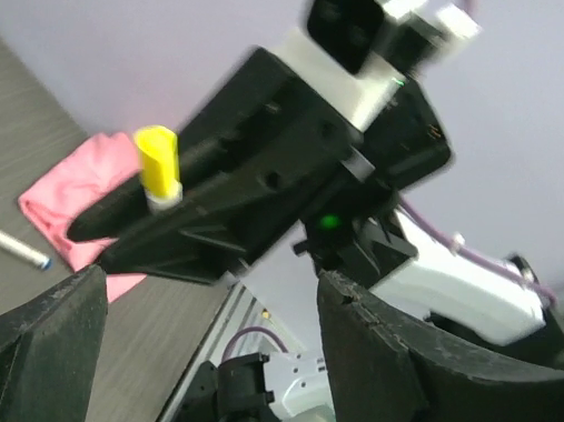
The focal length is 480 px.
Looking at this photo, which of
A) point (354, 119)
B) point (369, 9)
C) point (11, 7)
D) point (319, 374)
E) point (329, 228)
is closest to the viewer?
point (369, 9)

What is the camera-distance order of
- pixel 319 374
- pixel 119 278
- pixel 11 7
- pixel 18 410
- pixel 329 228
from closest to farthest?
1. pixel 18 410
2. pixel 329 228
3. pixel 319 374
4. pixel 119 278
5. pixel 11 7

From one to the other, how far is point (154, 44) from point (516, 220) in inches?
23.97

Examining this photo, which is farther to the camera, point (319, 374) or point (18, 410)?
point (319, 374)

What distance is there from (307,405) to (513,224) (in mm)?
421

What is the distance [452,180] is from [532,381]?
727mm

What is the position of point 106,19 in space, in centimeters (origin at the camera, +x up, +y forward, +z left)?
(30.8, 74.0, 28.2)

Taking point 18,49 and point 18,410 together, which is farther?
point 18,49

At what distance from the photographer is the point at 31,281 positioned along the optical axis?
54.9 centimetres

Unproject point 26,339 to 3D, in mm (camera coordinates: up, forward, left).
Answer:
(-23, 82, 47)

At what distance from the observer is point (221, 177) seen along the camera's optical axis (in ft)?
0.654

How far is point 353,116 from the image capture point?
23.2cm

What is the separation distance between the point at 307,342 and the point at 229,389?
0.391 metres

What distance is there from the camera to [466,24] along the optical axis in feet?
0.733

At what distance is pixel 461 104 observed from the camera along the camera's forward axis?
27.53 inches

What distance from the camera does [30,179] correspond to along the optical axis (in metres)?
0.632

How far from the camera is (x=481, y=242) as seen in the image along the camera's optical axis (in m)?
0.773

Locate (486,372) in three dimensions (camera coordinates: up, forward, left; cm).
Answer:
(-2.2, 7.0, -2.8)

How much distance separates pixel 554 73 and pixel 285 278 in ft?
1.640

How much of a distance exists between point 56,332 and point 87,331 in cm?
2.5

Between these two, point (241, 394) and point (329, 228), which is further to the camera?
point (241, 394)

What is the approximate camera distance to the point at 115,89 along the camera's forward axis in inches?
30.91

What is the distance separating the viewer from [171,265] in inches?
8.38
